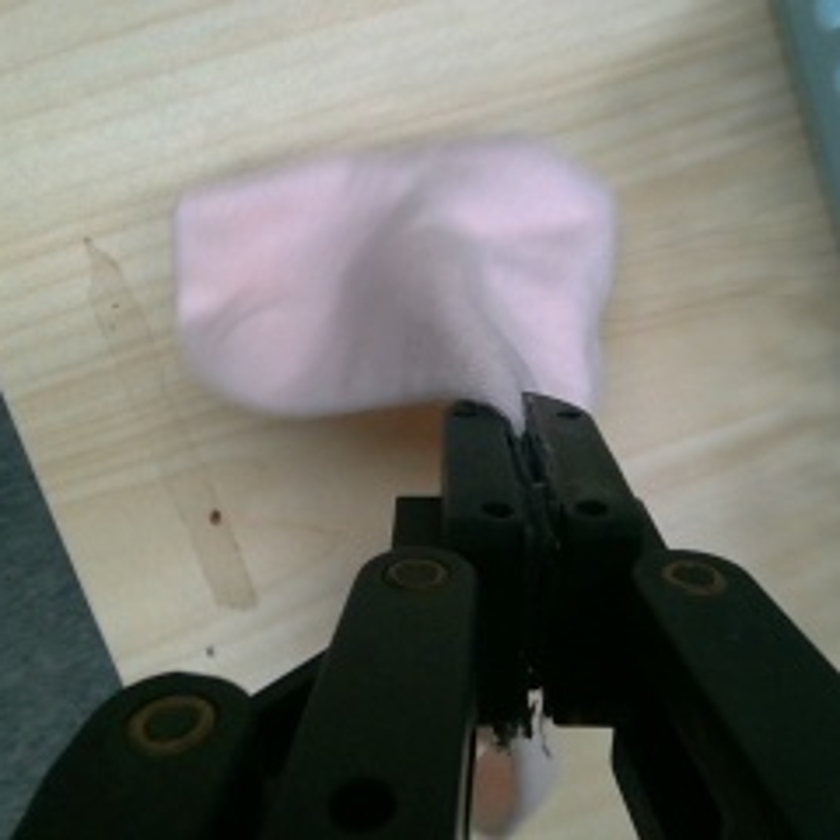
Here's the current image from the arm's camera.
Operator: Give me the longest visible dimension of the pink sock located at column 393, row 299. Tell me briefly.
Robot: Maybe 94 millimeters.
